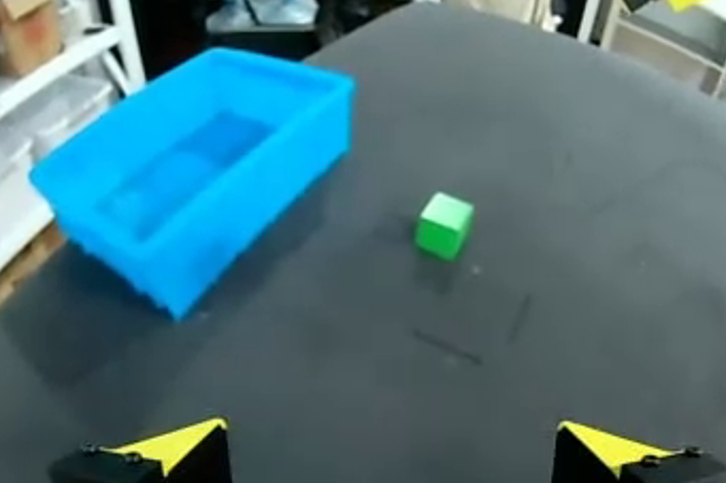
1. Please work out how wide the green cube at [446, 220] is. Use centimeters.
roughly 3 cm
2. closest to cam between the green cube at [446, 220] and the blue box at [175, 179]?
the green cube
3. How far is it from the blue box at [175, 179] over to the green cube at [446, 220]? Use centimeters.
roughly 24 cm
